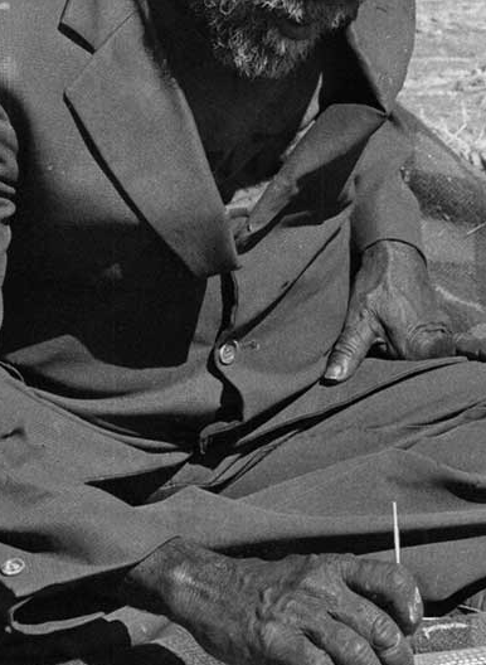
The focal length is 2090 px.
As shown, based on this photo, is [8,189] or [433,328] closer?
[8,189]

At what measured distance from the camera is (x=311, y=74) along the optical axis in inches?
135

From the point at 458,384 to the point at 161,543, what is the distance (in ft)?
2.89

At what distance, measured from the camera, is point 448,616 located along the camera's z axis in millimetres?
3398

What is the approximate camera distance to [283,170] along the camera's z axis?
3.34m

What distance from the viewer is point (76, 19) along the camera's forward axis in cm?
309

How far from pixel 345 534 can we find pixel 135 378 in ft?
1.37

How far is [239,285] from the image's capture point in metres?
3.38

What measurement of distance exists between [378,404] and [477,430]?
212 mm

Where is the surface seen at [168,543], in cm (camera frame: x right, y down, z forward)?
(-11, 30, 297)

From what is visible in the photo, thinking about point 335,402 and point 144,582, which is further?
point 335,402

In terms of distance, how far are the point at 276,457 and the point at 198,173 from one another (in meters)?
0.64

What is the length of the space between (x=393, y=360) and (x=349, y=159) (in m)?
0.41

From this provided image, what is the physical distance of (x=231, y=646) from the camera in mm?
2812

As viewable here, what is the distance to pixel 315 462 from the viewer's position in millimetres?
3574

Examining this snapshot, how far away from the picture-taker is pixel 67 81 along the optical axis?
10.1 feet

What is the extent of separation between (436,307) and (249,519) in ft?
2.50

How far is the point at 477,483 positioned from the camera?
340 centimetres

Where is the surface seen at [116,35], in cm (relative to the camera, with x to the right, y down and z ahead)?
(-19, -44, 311)

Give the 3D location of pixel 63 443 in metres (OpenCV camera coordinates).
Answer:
(-0.28, 0.18, 3.30)
